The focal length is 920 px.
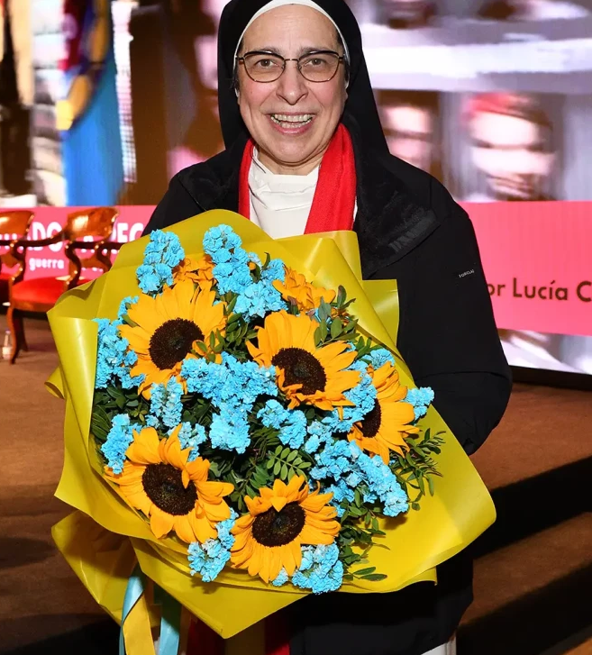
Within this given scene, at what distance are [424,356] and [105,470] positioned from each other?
50 cm

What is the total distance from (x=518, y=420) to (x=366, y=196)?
3.68 meters

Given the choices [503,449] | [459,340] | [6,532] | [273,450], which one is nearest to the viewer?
[273,450]

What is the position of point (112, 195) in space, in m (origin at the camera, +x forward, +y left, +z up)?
(8.18, 1.64, 1.18)

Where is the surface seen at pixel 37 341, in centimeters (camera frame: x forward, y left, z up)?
(807, 227, -13)

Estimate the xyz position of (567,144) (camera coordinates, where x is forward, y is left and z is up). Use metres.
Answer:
(5.22, -1.54, 1.04)

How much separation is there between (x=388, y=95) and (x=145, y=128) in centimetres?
264

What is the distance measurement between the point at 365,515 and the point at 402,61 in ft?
17.4

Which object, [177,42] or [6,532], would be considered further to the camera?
[177,42]

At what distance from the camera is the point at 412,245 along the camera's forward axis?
127 centimetres

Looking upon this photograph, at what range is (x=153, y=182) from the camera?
7.80 m

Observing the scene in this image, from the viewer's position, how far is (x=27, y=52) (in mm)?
8979

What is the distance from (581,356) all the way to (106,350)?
4866mm

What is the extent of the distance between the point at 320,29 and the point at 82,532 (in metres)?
0.77

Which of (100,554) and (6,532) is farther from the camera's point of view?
(6,532)

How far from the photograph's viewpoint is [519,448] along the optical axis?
4186 millimetres

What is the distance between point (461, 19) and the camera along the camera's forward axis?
219 inches

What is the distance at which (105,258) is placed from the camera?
22.5ft

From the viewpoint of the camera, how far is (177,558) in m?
0.94

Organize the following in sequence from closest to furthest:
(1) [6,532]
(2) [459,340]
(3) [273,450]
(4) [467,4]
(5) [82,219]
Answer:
(3) [273,450] < (2) [459,340] < (1) [6,532] < (4) [467,4] < (5) [82,219]

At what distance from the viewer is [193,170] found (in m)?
1.45

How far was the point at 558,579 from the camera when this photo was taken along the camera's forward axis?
10.3 feet

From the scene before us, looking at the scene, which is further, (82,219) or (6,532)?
(82,219)
